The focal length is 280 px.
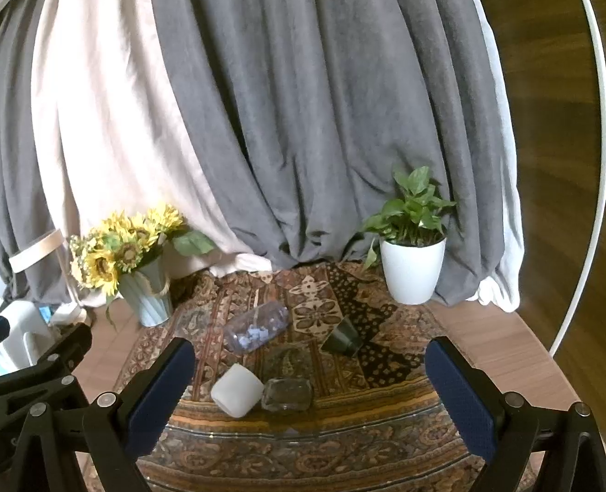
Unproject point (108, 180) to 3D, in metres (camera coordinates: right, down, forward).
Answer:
(-0.497, -0.171, 0.587)

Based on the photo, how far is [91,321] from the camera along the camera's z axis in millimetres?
643

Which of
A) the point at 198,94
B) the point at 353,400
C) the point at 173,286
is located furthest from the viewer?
the point at 173,286

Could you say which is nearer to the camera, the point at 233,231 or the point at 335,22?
the point at 335,22

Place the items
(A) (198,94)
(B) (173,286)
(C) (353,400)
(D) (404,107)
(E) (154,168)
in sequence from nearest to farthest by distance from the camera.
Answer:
1. (C) (353,400)
2. (D) (404,107)
3. (A) (198,94)
4. (E) (154,168)
5. (B) (173,286)

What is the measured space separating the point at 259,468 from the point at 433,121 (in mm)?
642

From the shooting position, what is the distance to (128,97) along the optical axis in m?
0.491

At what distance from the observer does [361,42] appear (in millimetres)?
450

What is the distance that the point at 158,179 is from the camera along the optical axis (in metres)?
0.592

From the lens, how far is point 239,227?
739mm

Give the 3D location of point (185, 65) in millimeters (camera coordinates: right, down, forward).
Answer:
(-254, -390, 482)

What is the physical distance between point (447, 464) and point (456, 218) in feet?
1.490

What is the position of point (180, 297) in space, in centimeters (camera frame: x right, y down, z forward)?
(-33.6, 13.8, 71.4)

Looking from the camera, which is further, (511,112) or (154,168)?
(154,168)

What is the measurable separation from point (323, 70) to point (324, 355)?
1.731 ft

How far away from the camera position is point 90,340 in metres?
0.137

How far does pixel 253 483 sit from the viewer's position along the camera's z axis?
0.879 ft

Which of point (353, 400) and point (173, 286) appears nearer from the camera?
point (353, 400)

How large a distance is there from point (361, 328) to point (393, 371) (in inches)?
5.10

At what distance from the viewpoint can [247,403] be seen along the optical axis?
361mm

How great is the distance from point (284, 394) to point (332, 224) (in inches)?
14.70

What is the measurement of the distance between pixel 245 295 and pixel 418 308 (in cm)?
41.4

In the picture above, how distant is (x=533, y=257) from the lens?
1.394 feet
